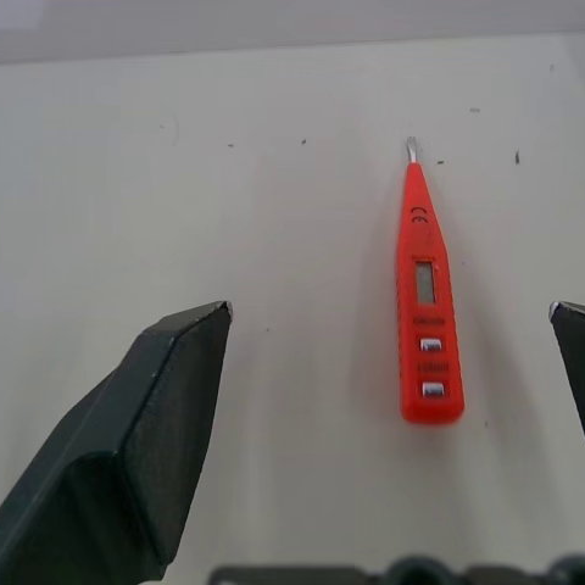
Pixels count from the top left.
The width across the tester works out to 1.7 cm.
The tester appears at a camera distance of 14.4 cm.
